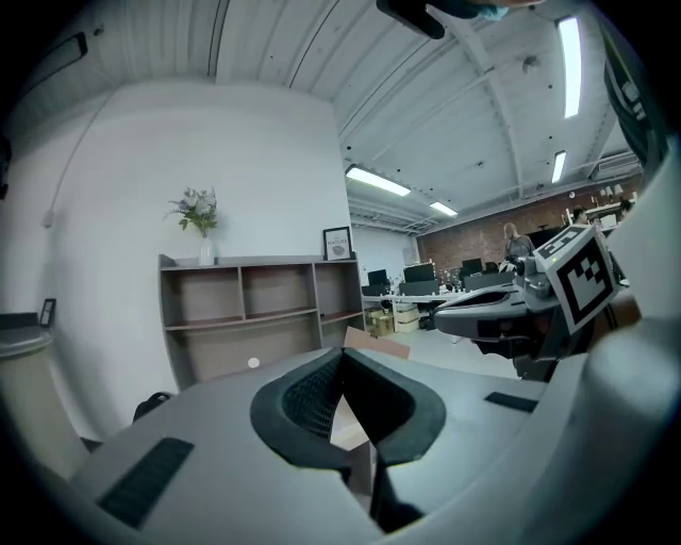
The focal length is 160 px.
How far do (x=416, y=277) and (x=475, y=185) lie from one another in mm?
2983

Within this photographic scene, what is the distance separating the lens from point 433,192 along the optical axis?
349.4 centimetres

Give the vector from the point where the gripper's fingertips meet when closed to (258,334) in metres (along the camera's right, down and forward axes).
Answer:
(-0.400, 0.249, 0.573)

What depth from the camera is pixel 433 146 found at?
6.566 feet

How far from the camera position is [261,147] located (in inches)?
30.94

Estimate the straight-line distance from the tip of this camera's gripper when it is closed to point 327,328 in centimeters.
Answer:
80.8

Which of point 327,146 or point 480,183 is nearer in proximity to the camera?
point 327,146

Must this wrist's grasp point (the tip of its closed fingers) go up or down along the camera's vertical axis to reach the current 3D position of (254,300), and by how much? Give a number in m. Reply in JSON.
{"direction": "down", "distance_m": 0.087}

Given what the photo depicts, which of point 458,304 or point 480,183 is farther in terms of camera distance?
point 480,183

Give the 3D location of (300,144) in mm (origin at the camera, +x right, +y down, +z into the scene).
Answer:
(-283, -893, 940)

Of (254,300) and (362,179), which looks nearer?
(254,300)

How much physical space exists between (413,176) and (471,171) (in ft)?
4.515

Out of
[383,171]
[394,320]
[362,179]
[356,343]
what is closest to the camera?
[356,343]

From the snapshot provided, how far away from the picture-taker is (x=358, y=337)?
61.7 centimetres

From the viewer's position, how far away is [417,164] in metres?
2.488

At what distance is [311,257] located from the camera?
885 millimetres

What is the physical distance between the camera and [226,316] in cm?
62.0

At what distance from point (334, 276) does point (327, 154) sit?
0.918m

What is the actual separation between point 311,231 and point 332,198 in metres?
0.306

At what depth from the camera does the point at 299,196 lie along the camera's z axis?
0.891 metres

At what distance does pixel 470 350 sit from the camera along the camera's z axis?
5.638 feet

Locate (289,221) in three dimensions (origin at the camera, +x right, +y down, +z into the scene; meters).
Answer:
(-0.280, -0.271, 0.841)

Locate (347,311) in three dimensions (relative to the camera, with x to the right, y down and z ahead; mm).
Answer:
(38, 235, 917)

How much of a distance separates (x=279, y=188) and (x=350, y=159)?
2.055m

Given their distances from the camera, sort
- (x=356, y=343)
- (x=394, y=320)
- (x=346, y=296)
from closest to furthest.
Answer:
(x=356, y=343) → (x=346, y=296) → (x=394, y=320)

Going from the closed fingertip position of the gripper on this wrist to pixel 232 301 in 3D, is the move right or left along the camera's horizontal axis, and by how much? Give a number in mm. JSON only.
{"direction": "left", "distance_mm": 499}

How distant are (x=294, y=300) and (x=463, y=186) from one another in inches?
183.22
